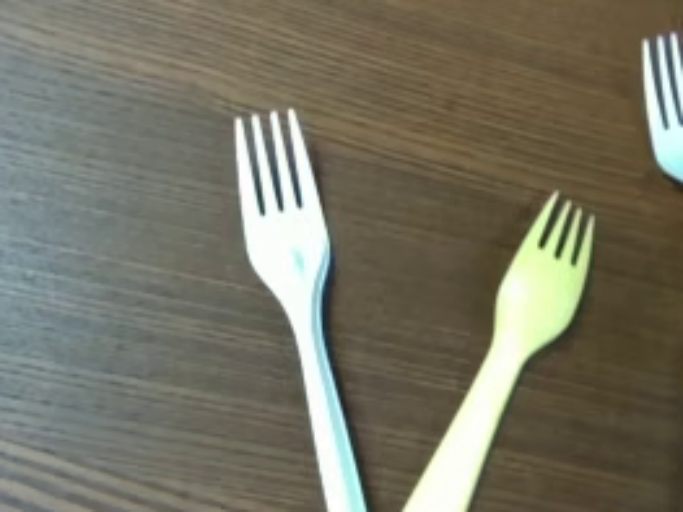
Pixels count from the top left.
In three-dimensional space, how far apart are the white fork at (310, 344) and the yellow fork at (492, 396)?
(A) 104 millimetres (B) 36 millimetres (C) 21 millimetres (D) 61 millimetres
D
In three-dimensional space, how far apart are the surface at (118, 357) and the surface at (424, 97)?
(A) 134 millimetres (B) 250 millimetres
A
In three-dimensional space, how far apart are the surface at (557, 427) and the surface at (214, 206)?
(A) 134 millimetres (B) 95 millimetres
A
